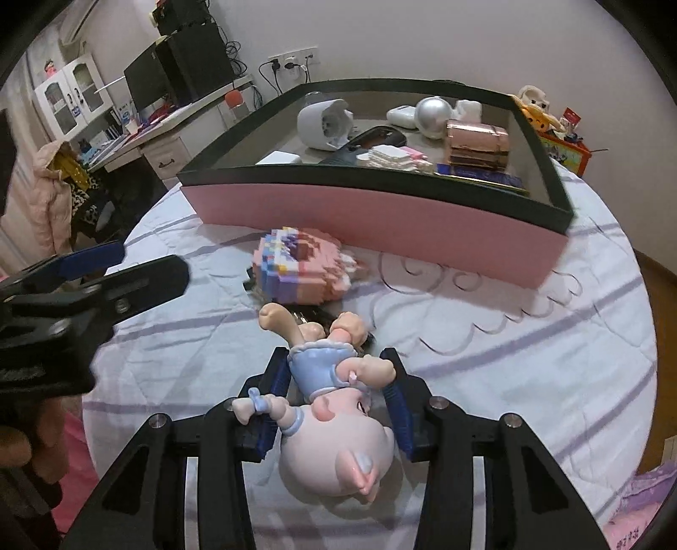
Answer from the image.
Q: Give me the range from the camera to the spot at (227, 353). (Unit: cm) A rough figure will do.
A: 14
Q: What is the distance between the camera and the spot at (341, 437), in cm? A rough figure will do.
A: 7
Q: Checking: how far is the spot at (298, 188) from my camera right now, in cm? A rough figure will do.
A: 14
